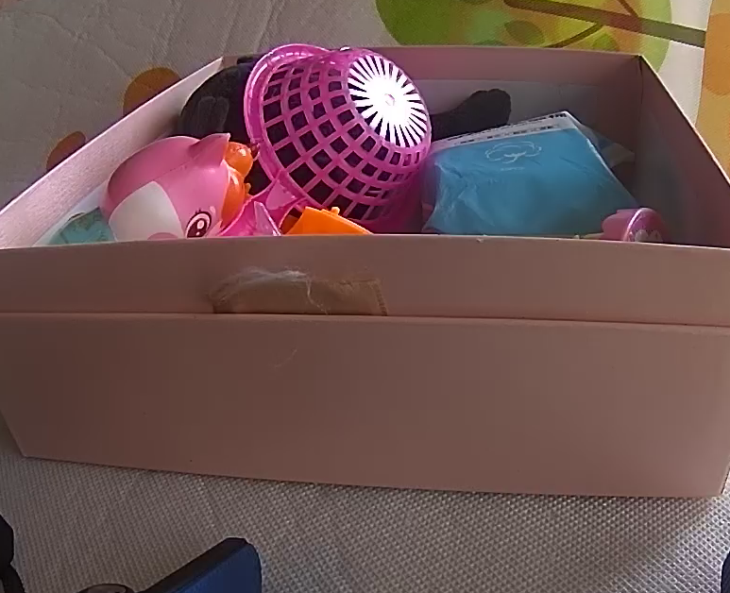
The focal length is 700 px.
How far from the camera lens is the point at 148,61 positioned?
0.39 m

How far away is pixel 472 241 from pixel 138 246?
72mm

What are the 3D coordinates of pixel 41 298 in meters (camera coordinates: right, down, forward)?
(-0.080, -0.001, 0.161)

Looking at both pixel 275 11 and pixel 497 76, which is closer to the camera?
pixel 497 76

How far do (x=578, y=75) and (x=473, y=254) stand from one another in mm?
193

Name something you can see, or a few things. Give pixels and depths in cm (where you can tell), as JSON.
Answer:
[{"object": "pink mesh basket", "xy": [339, 133]}, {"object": "pink cardboard box", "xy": [377, 398], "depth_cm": 15.4}, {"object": "blue packet", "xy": [518, 190], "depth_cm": 21.0}]

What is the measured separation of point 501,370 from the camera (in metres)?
0.14

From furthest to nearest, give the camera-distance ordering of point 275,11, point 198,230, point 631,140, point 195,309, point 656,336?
point 275,11 → point 631,140 → point 198,230 → point 195,309 → point 656,336

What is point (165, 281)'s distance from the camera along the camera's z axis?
5.97 inches

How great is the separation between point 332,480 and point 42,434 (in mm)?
88

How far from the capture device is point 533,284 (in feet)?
0.44

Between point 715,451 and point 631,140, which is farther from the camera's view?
point 631,140

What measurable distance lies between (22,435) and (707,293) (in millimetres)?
185

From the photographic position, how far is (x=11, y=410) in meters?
0.18

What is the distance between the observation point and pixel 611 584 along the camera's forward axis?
13.7cm

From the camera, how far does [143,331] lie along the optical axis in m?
0.16

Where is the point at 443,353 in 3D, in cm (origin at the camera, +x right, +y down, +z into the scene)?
(1.6, 1.2, 14.5)

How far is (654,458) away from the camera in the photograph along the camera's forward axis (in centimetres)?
14.8
